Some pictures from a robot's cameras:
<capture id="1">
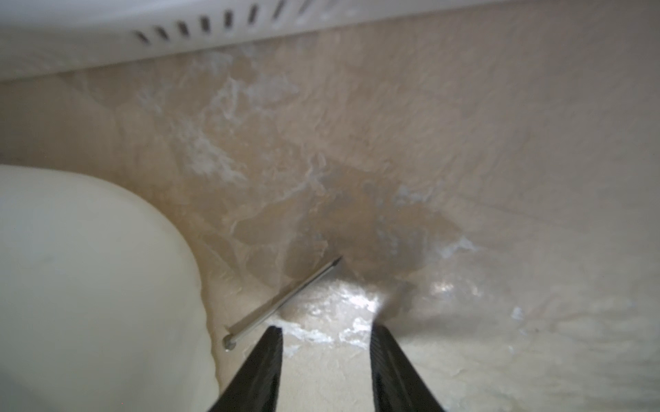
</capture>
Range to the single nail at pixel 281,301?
10.1 cm
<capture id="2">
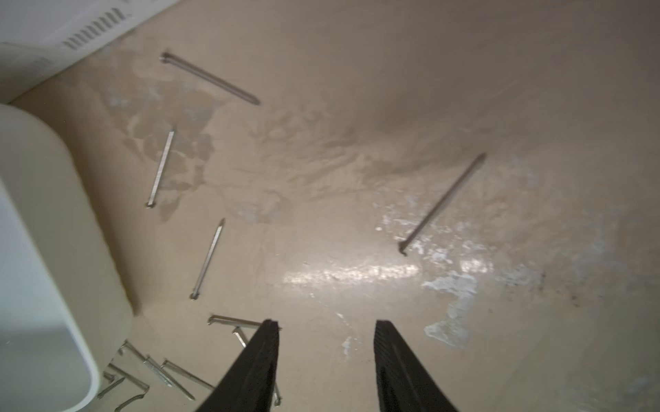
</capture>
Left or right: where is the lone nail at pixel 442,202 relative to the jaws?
right
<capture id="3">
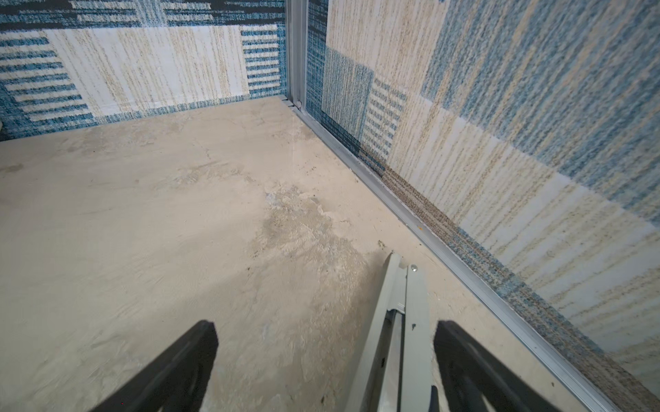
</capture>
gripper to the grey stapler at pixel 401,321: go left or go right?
right
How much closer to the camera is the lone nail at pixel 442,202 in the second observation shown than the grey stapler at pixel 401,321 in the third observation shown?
3.9 cm
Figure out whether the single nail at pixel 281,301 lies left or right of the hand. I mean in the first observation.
left
